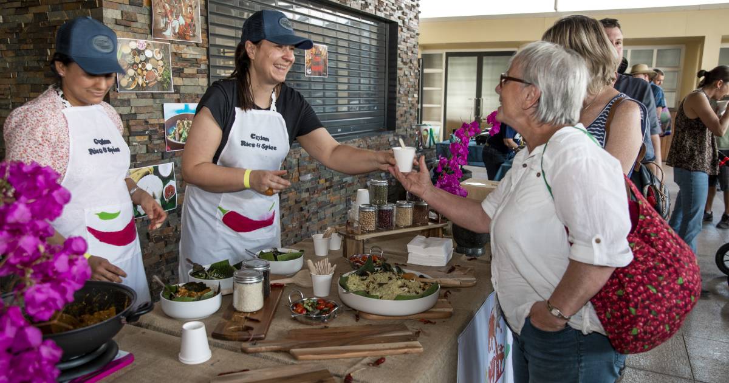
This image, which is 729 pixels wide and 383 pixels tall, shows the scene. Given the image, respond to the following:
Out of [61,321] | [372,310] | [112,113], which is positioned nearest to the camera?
[61,321]

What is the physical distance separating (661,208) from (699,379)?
4.68 ft

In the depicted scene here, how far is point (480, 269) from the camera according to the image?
2367 millimetres

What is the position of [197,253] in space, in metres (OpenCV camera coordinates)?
(-0.79, 0.29, 2.46)

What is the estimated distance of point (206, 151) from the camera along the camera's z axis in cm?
221

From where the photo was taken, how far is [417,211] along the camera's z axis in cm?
272

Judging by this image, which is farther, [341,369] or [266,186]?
[266,186]

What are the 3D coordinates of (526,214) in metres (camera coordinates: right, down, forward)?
(0.45, 0.07, 1.45)

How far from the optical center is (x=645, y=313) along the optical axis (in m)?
1.34

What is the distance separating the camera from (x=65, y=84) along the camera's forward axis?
80.4 inches

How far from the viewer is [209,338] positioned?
5.30 feet

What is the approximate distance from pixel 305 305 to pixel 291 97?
1176 millimetres

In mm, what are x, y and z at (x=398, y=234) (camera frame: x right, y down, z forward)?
(191, 246, 2941)

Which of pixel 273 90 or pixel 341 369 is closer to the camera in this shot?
pixel 341 369

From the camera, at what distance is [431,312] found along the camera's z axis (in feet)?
5.92

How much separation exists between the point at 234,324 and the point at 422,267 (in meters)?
0.97

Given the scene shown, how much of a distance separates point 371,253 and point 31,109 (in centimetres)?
154

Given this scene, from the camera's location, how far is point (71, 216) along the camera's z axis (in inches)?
80.7

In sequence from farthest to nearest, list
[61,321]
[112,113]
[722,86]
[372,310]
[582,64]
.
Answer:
[722,86], [112,113], [372,310], [582,64], [61,321]

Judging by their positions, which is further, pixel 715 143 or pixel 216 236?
pixel 715 143

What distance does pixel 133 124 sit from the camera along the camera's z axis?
3043mm

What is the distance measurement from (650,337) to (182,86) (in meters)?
2.98

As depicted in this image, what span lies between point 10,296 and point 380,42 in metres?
5.81
